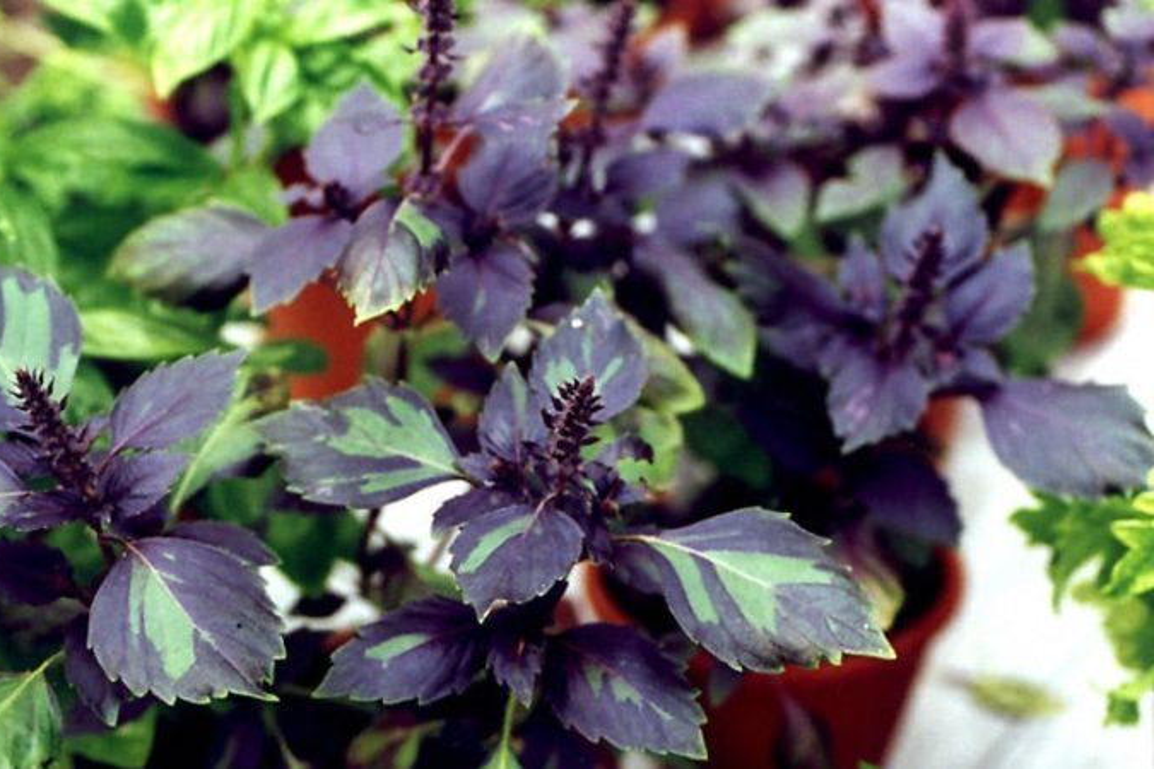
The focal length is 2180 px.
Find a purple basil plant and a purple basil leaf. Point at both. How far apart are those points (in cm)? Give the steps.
Purple basil plant: pixel (82, 487), depth ≈ 48.3 cm
Purple basil leaf: pixel (756, 590), depth ≈ 47.5 cm
Gap in the image plane ≈ 14.9 cm
Depth gap = 48.3 - 47.5 = 0.8 cm
Straight-line distance = √(gap in the image plane² + depth gap²) = √(14.9² + 0.8²) = 14.9 cm
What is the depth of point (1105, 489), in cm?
53.7
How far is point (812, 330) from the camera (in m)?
0.586
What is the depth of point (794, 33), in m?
0.729
